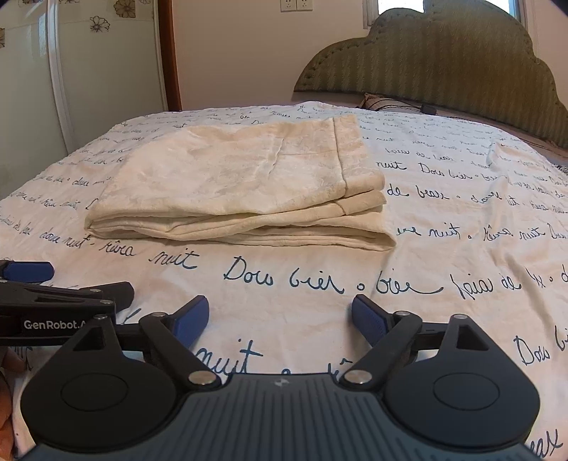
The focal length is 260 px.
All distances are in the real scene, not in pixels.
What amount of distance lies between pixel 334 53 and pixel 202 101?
82.2cm

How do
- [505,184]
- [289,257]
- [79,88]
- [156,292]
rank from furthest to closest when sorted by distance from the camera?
[79,88], [505,184], [289,257], [156,292]

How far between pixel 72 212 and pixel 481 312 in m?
0.414

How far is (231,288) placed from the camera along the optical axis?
167 millimetres

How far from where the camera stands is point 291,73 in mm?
1258

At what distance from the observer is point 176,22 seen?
3.641 feet

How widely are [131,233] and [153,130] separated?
43.3cm

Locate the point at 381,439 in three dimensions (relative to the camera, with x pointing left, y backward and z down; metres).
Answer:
(-0.019, -0.037, 0.038)

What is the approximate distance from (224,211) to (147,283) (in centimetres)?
7.9

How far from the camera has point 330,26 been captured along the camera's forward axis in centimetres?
106.3

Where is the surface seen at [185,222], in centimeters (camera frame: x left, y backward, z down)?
(7.5, -19.9, -1.2)

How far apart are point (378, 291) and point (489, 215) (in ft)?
0.570

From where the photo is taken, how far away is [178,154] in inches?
11.23

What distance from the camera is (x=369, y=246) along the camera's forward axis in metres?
0.194

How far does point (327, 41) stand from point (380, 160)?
1.240 meters

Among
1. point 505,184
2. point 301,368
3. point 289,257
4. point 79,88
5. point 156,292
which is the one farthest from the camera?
point 79,88

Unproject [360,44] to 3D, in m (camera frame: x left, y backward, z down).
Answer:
(-0.410, -1.066, -1.005)

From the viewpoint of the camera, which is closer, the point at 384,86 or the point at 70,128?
the point at 70,128

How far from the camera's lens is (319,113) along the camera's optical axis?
1.874 feet

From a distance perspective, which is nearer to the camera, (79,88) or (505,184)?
(505,184)

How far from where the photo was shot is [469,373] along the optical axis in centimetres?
4.8

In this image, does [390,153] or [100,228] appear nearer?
[100,228]

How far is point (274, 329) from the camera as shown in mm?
143
